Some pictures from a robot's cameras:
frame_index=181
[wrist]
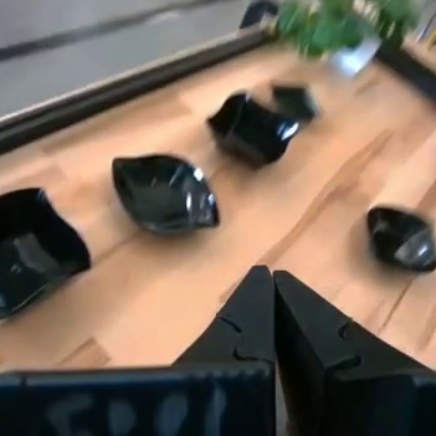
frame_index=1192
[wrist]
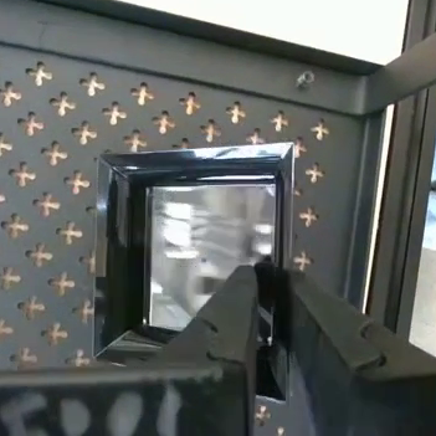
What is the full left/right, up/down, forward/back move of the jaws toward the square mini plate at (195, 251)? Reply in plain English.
0.023m to the left, 0.004m up and 0.014m forward in the gripper frame.
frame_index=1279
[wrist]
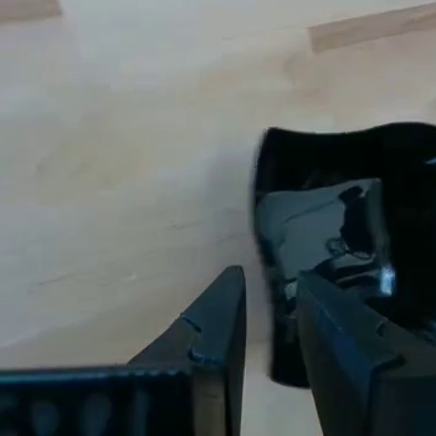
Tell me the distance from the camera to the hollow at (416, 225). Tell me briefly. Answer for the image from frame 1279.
Roughly 0.163m.
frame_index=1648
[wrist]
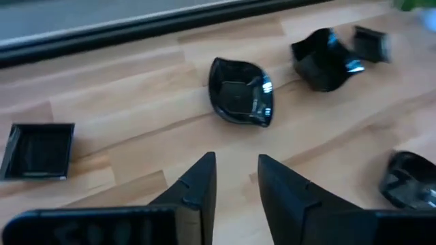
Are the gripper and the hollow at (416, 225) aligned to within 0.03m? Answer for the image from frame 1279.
nope
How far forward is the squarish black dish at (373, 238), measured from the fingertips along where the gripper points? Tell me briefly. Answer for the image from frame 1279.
Around 0.060m forward.
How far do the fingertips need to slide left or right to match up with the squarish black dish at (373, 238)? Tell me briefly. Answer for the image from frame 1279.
0.046m to the right.
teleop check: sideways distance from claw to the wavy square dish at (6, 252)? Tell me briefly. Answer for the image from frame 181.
Just about 0.174m to the left.
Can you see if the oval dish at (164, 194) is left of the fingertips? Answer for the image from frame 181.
yep
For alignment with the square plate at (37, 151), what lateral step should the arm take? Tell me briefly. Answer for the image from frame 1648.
That's 0.210m to the left.
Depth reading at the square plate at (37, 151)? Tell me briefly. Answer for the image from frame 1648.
The camera is 0.239m from the square plate at (37, 151).
